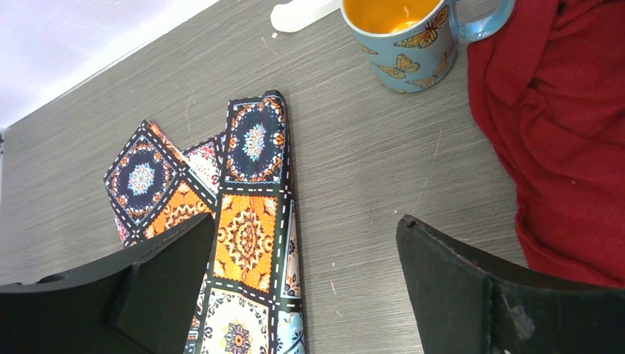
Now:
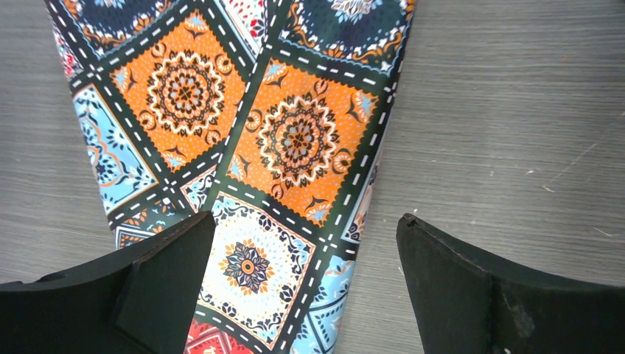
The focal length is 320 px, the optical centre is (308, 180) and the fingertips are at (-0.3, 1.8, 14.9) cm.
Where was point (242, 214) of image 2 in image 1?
[228, 301]
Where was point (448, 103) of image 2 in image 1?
[329, 185]
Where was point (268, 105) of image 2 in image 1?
[228, 222]
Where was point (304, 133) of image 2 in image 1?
[249, 233]
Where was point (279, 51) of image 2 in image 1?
[226, 189]
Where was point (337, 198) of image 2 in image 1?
[271, 269]
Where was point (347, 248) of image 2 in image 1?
[287, 303]
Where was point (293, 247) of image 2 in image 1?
[258, 313]
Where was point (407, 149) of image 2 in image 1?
[315, 223]
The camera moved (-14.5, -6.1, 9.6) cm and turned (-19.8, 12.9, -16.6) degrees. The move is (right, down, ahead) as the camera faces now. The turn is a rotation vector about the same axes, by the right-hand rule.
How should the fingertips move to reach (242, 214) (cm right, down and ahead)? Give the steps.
Same point in image 1: (228, 301)
Lens distortion: small
Corrected for the turn = (228, 301) rotated by (19.8, -12.9, 16.6) degrees = (135, 153)
Parallax in x = 135 - 242 = -107 px
Pixels from centre = 135 - 308 = -173 px
Depth = (focal length × move right - pixels from centre × move ahead) / parallax = (320 × (-14.5) - (-173) × 9.6) / (-107) = (-4640 - (-1660.8)) / (-107) = -2979.2 / (-107) = 27.8 cm
Right of the camera = (x - centre x) × depth / focal length = (242 - 308) × 27.8 / 320 = -5.7 cm
Down from the camera = (y - centre y) × depth / focal length = (214 - 180) × 27.8 / 320 = 3.0 cm
Offset = (right, down, depth) - fingertips = (-5.7, 3.0, 27.8) - (-0.3, 1.8, 14.9) = (-5.4, 1.2, 12.9) cm
If I closed now, would that point be between the fingertips? no
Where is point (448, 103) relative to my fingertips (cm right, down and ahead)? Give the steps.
Same point in image 1: (329, 185)
Lens distortion: small
Corrected for the turn = (329, 185) rotated by (19.8, -12.9, 16.6) degrees = (270, 66)
Parallax in x = 270 - 448 = -178 px
Pixels from centre = 270 - 308 = -38 px
Depth = (focal length × move right - pixels from centre × move ahead) / parallax = (320 × (-14.5) - (-38) × 9.6) / (-178) = (-4640 - (-364.8)) / (-178) = -4275.2 / (-178) = 24.0 cm
Right of the camera = (x - centre x) × depth / focal length = (448 - 308) × 24.0 / 320 = 10.5 cm
Down from the camera = (y - centre y) × depth / focal length = (103 - 180) × 24.0 / 320 = -5.8 cm
Offset = (right, down, depth) - fingertips = (10.5, -5.8, 24.0) - (-0.3, 1.8, 14.9) = (10.8, -7.6, 9.1) cm
If I closed now, would that point be between the fingertips? no
